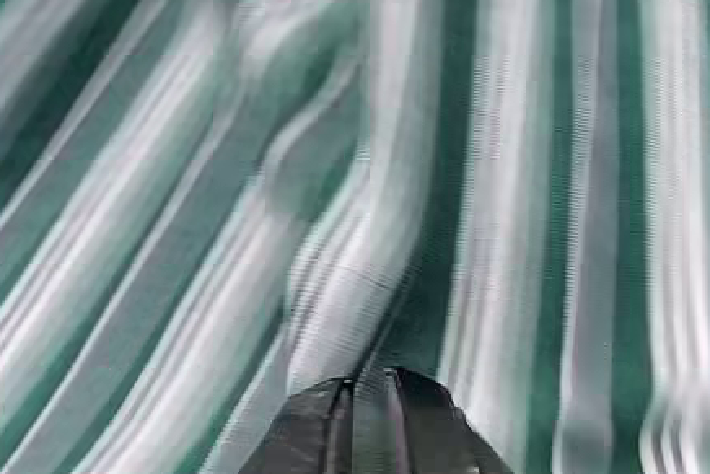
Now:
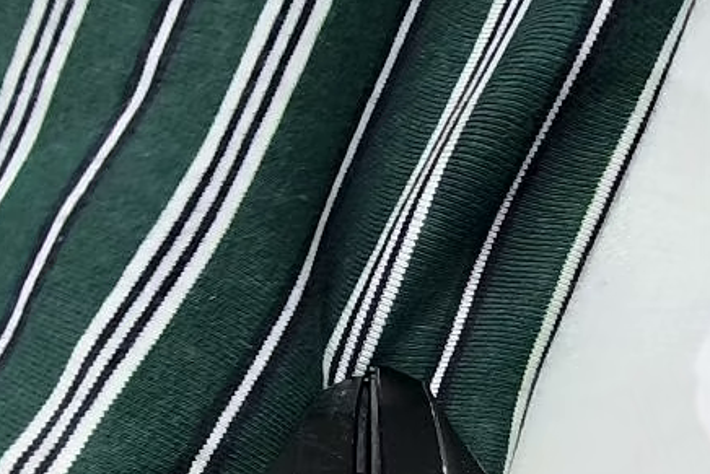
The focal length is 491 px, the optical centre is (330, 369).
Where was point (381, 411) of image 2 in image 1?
on the gripper
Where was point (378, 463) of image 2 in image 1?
on the gripper
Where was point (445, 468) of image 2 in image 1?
on the gripper
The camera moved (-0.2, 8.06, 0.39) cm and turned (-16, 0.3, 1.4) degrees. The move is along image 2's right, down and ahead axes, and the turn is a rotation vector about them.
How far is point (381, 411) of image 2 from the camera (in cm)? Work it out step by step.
Match in image 1: it moves with the camera, so can't triangulate
Estimated depth ≈ 7.5 cm
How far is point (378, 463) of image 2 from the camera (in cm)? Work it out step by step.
Match in image 1: it moves with the camera, so can't triangulate
Estimated depth ≈ 6.6 cm
